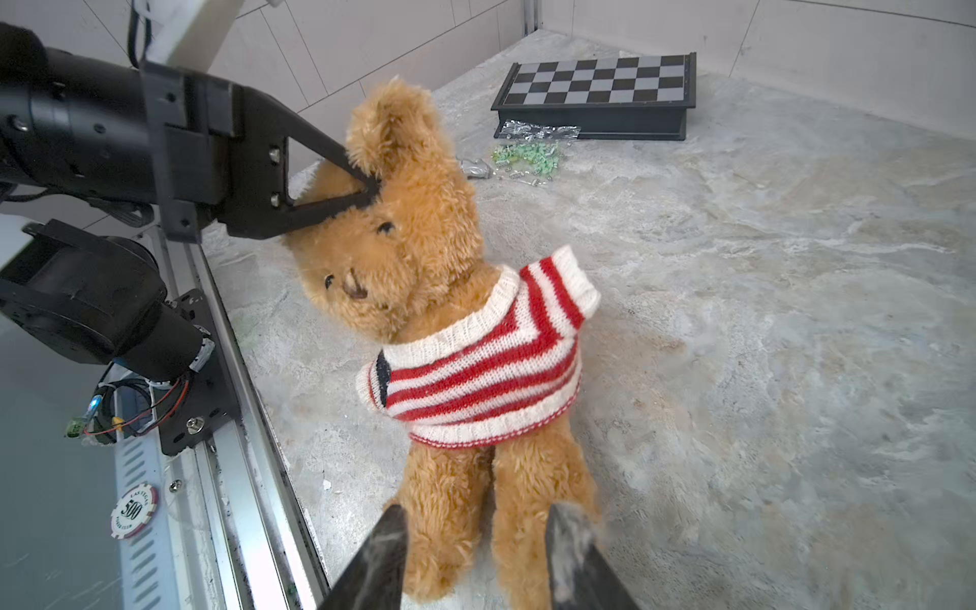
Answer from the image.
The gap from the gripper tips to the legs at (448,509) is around 12.4 centimeters.
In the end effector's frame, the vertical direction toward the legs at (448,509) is down.
